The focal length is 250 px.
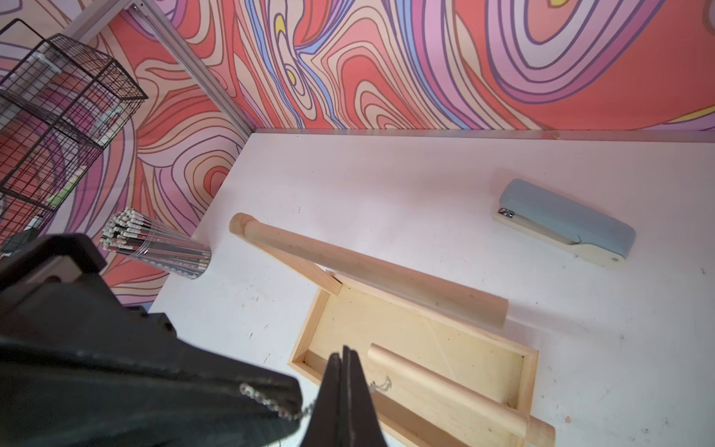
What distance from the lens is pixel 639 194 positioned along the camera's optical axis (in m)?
0.344

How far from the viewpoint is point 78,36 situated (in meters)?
0.473

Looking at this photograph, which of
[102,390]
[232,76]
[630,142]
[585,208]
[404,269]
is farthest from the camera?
[232,76]

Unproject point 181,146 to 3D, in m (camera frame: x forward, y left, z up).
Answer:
(0.671, 0.438, 0.190)

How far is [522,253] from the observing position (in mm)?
367

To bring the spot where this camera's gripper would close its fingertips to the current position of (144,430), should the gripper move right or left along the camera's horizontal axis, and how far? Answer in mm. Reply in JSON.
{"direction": "left", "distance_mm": 51}

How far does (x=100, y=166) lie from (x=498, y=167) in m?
0.802

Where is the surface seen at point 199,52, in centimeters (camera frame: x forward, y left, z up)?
(64.0, 37.3, 40.7)

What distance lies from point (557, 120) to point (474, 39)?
0.200 m

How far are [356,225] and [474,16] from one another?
0.354 m

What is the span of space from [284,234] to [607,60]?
48.5cm

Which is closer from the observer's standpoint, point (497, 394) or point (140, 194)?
point (497, 394)

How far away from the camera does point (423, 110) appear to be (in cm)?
52.2

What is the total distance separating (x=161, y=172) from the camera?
0.640m

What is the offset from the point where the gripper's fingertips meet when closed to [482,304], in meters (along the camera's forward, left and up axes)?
(0.050, -0.079, 0.007)

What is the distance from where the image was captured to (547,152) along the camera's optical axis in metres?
0.416

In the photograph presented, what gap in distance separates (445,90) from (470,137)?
0.326 feet

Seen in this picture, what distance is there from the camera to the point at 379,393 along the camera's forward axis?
358 millimetres

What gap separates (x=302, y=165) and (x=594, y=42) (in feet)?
1.765

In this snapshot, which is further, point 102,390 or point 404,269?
point 404,269

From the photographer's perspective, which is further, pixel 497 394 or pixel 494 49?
pixel 494 49

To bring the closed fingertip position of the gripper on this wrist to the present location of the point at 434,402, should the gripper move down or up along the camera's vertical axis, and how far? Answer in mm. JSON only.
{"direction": "down", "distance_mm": 170}

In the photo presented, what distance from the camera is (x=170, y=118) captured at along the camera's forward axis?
2.091 ft

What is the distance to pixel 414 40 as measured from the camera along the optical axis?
0.421 meters

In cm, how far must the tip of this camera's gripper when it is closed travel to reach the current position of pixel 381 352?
16.9

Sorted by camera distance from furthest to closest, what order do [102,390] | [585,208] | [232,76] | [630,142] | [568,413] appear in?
1. [232,76]
2. [630,142]
3. [585,208]
4. [568,413]
5. [102,390]

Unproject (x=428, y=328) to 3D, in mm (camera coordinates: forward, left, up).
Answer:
(369, -122, -146)
